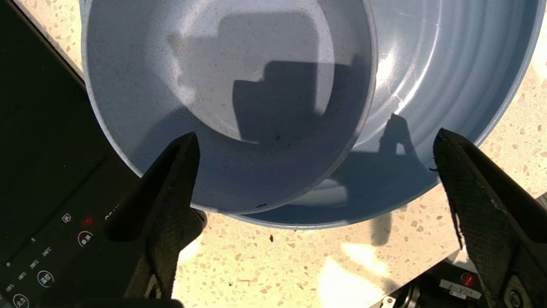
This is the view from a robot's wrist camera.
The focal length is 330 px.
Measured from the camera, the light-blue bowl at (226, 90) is 178 millimetres away.
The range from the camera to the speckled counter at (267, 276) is 196 millimetres.
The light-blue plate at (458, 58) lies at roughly 144 millimetres from the camera.
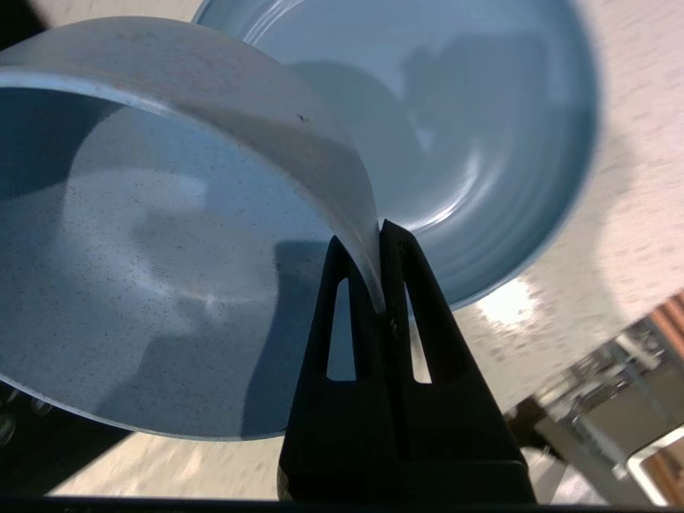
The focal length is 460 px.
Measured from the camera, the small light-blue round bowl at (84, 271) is 167 millimetres away.
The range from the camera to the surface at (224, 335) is 180 millimetres.
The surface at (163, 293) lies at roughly 180 millimetres from the camera.
